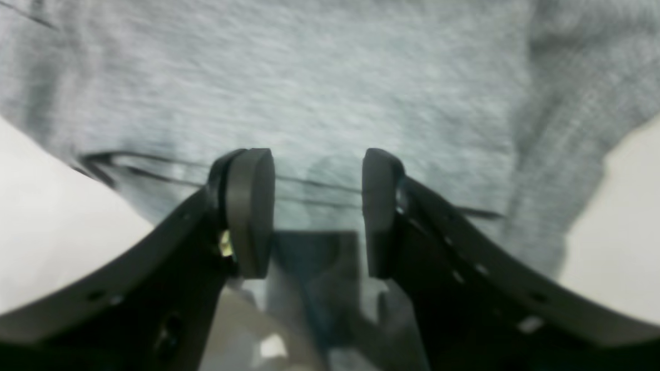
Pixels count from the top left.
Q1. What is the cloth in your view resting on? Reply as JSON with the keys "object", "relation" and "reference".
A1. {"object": "grey cloth", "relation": "on", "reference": "pale surface"}

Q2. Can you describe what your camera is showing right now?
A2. Two dark gripper fingers are held open in front of a piece of grey, heathered fabric with folds in it, lying on a pale surface.

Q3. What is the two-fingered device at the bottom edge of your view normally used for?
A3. It is used for grasping and holding objects.

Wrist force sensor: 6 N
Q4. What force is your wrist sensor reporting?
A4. 6 N

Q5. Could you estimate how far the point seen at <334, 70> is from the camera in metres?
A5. Approx. 0.144 m.

